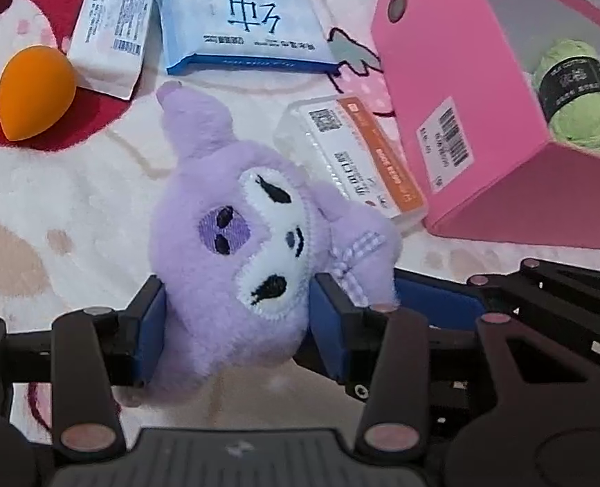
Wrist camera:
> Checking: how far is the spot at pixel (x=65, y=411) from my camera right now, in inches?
about 2.7 in
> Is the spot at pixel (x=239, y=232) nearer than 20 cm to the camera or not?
yes
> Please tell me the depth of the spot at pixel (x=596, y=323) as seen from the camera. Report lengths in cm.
about 15.5 cm
